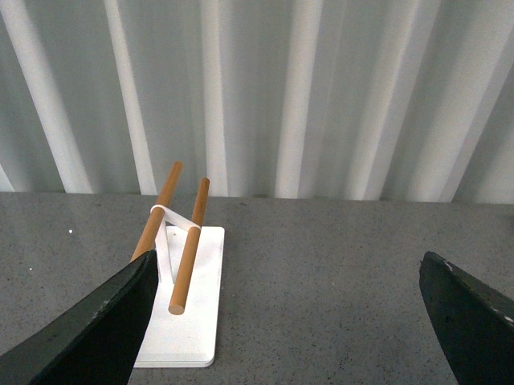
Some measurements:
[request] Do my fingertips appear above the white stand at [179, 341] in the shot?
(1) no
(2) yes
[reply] 2
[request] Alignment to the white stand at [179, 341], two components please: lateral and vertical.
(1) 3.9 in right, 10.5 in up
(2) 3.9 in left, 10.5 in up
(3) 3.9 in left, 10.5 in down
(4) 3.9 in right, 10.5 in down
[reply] 3
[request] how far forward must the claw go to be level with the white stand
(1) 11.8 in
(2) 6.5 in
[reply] 2
